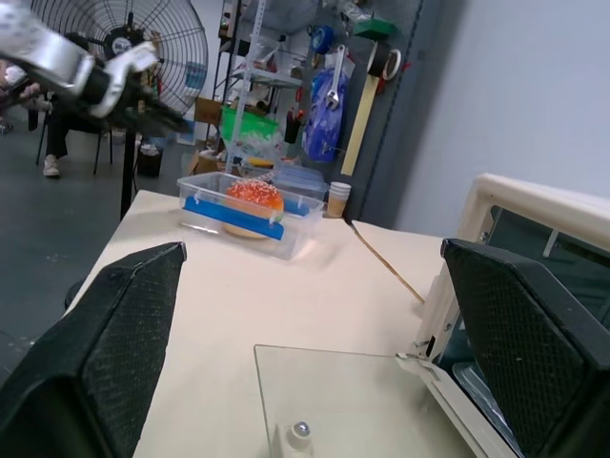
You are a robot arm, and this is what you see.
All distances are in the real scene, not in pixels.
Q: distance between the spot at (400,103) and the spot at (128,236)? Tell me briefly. Just about 74.8 centimeters.
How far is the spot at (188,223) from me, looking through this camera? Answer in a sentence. Its depth is about 57.7 centimeters.
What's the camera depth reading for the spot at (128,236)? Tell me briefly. Somewhere near 48.4 centimeters.
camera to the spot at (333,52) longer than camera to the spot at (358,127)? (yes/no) Yes.
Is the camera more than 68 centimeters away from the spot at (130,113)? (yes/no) No.
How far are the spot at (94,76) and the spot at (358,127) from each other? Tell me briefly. Straight line: 71.4 centimeters.
